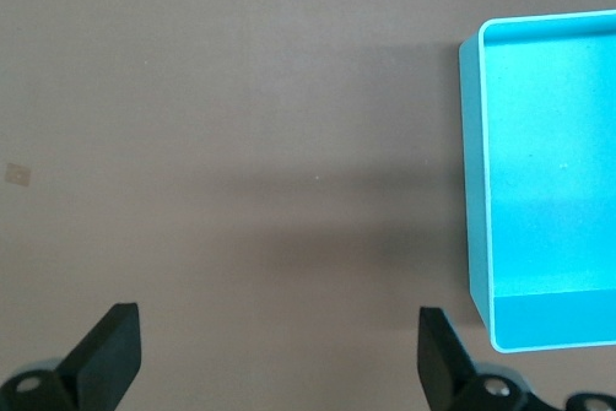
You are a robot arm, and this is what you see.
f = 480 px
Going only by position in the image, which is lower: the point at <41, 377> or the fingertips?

the point at <41, 377>

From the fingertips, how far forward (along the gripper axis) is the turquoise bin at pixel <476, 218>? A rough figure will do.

325 millimetres

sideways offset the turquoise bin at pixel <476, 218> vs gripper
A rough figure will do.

right: 183 millimetres

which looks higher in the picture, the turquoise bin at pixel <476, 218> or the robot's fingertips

the turquoise bin at pixel <476, 218>

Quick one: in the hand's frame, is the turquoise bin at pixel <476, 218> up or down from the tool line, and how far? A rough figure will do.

down: 54 millimetres

